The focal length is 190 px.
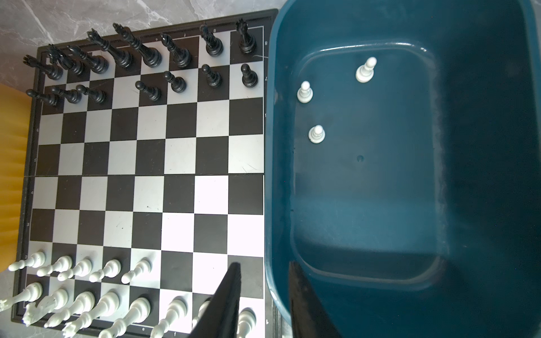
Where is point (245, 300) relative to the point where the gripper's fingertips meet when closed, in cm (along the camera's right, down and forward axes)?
(-1.6, 6.8, 8.2)

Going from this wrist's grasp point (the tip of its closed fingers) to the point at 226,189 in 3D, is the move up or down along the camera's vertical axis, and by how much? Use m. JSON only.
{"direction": "up", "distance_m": 0.027}

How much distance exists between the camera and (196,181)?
7.64 inches

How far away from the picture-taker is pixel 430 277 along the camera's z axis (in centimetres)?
16.4

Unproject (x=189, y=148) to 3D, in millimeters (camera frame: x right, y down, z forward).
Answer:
(-78, -16, 199)

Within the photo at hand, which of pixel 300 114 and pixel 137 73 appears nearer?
pixel 300 114

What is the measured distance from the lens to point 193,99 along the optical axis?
203 millimetres

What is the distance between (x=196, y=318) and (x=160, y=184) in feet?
0.42

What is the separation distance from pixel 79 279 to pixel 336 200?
28.8cm

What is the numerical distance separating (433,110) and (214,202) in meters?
0.22

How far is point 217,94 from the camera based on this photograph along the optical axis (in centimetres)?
19.8

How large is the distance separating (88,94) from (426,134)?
34.8cm

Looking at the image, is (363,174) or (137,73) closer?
(363,174)

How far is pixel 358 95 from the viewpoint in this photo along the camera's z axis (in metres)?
0.19

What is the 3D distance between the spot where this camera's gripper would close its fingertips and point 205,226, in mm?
110

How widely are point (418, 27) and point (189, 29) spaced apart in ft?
0.74

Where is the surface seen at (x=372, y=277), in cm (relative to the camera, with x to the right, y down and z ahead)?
(9.9, 9.8, 17.3)

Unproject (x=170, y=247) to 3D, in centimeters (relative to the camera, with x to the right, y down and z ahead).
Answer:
(-9.5, 7.9, 19.3)

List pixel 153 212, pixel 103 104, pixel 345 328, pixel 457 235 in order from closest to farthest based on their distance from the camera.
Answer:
pixel 345 328, pixel 457 235, pixel 153 212, pixel 103 104

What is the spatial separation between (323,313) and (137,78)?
0.871 feet

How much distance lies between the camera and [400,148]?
17.9 cm

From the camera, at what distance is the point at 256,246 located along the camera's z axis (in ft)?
0.58

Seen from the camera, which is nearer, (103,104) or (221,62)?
(221,62)

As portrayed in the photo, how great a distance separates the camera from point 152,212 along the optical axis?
20.0cm

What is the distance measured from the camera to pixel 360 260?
0.582 ft

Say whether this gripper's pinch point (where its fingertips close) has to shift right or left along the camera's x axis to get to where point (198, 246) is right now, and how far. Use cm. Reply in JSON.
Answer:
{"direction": "left", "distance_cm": 6.4}

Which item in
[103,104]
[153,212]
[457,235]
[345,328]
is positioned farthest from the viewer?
[103,104]
